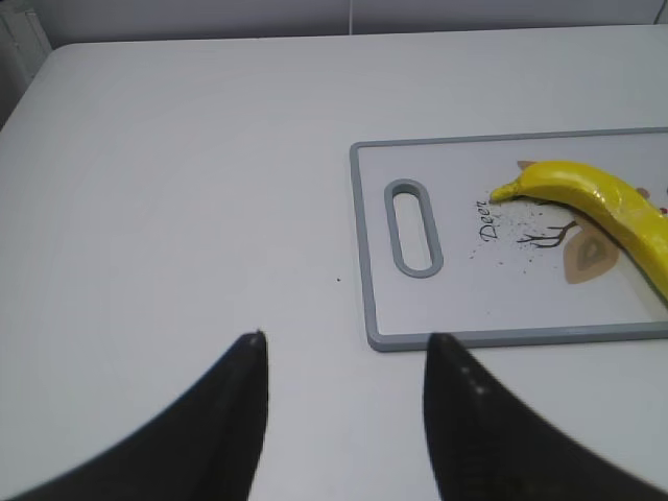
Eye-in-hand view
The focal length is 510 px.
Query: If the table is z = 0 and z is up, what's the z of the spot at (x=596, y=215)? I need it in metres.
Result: Roughly 0.019 meters
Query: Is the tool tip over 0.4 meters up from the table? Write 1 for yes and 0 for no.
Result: 0
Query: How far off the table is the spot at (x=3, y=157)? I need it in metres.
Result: Roughly 0.000 meters
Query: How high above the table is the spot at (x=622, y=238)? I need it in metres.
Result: Roughly 0.018 meters
